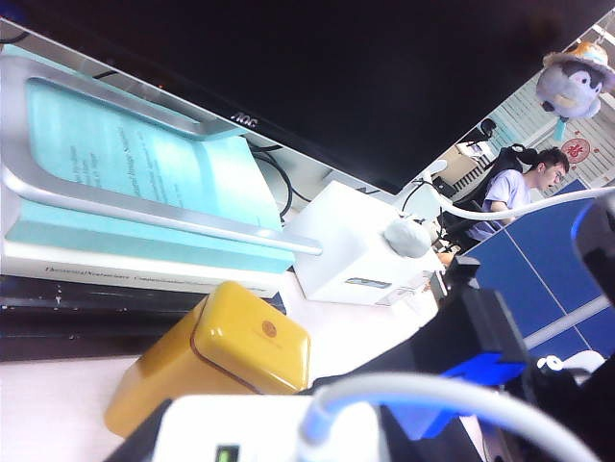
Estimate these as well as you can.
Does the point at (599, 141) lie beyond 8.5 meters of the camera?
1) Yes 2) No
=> 2) No
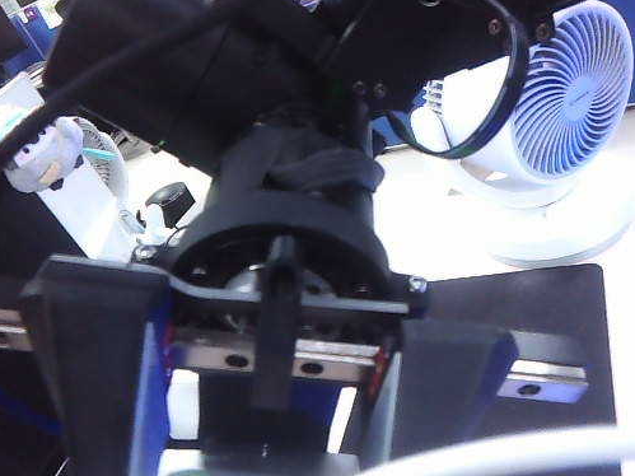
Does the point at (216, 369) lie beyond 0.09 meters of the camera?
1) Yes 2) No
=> 1) Yes
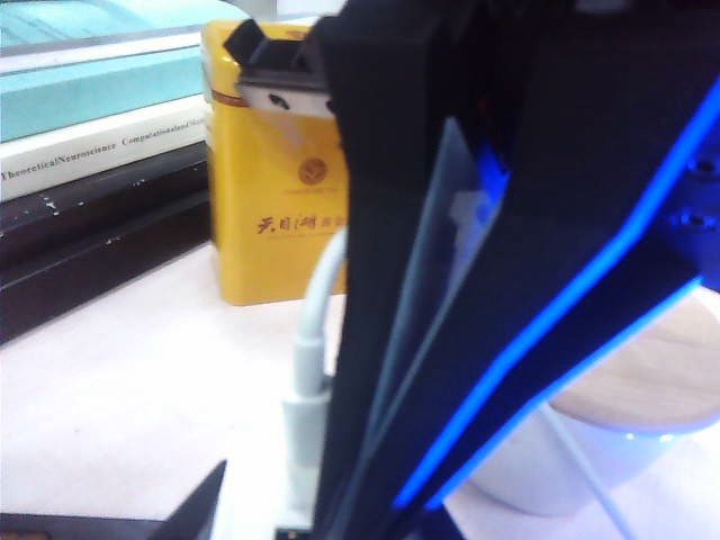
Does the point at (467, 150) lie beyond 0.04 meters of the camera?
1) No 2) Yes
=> 2) Yes
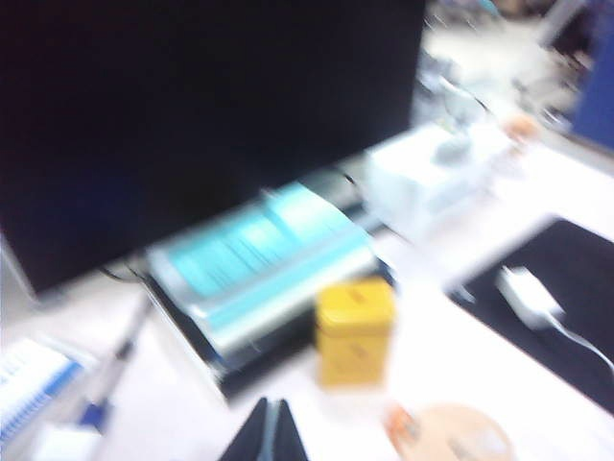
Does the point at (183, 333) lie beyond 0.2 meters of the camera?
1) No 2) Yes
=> 2) Yes
